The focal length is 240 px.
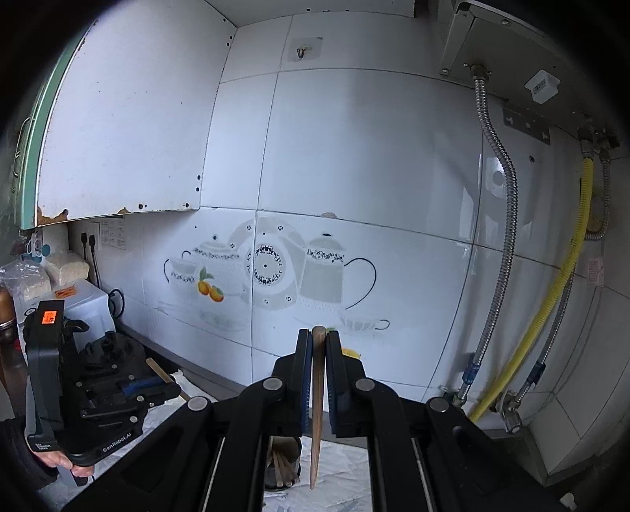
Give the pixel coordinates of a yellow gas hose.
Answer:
[542, 316]

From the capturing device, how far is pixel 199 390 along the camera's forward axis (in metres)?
0.464

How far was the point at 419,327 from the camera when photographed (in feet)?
1.109

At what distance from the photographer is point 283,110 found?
0.318 metres

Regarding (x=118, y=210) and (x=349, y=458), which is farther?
(x=349, y=458)

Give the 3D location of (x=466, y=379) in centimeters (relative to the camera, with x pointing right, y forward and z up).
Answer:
(23.5, 29.7, -16.9)

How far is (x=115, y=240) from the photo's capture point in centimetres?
49.6

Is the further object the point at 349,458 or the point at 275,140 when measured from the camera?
the point at 349,458

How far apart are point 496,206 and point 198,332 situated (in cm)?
59.3

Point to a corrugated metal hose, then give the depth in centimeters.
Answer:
(508,257), 23.5 centimeters

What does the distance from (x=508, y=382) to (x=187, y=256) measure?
64.2cm

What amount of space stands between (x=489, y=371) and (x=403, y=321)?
7.85 inches

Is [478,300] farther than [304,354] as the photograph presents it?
Yes

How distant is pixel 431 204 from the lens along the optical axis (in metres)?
0.297

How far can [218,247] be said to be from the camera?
15.71 inches

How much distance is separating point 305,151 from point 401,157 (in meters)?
0.139

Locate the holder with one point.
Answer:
[282, 469]

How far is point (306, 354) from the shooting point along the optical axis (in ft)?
0.316

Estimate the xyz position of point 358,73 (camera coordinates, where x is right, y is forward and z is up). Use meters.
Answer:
(0.065, 0.275, 0.306)

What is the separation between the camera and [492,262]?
28.7 centimetres
